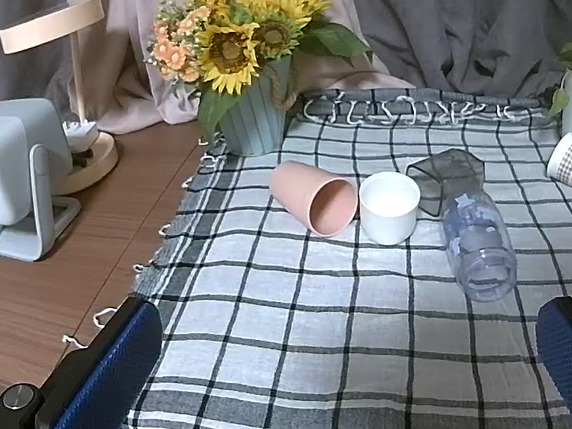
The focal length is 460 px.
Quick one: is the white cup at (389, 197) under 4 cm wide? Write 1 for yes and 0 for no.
0
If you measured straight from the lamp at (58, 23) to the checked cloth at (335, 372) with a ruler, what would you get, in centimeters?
My estimate is 56.0 cm.
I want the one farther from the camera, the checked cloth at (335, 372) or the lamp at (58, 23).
The lamp is more distant.
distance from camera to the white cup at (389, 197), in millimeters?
I'd estimate 510 mm.
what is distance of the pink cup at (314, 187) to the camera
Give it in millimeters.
The pink cup at (314, 187) sits about 509 mm away.
